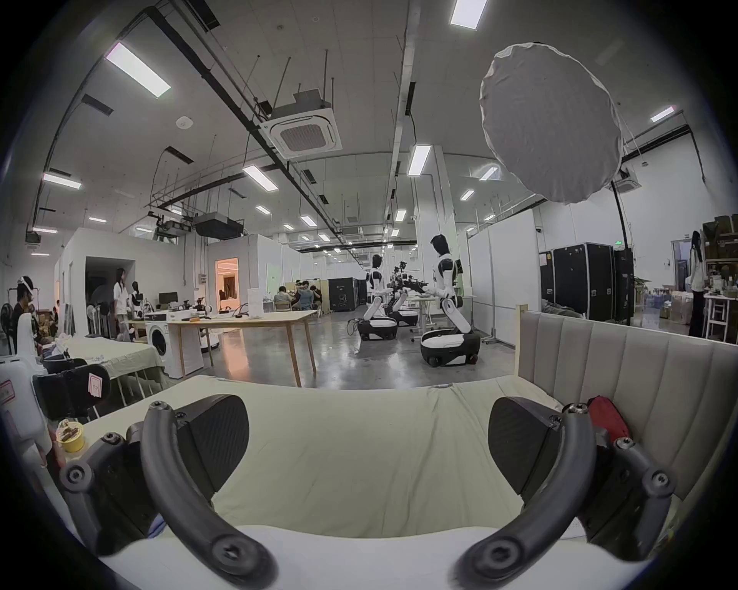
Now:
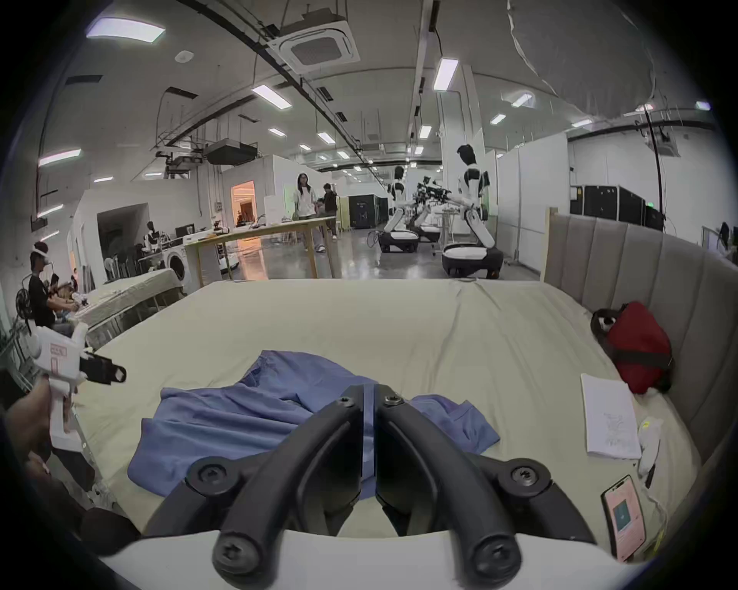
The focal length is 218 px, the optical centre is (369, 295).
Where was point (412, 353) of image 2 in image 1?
[392, 478]
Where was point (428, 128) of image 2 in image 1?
[403, 212]
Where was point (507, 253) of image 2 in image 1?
[484, 332]
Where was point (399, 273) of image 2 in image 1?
[380, 364]
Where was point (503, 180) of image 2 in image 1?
[475, 261]
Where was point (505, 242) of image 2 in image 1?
[481, 321]
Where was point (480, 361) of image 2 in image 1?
[452, 480]
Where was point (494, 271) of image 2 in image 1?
[472, 355]
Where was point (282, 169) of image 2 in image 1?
[266, 250]
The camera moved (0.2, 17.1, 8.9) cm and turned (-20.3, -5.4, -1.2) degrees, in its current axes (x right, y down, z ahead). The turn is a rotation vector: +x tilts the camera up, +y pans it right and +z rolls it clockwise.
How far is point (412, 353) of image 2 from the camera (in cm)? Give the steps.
In image 1: (392, 478)
Lens distortion: too large to triangulate
Depth ≈ 49.9 cm
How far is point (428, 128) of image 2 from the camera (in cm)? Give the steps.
In image 1: (403, 212)
Lens distortion: too large to triangulate
Depth ≈ 526.9 cm
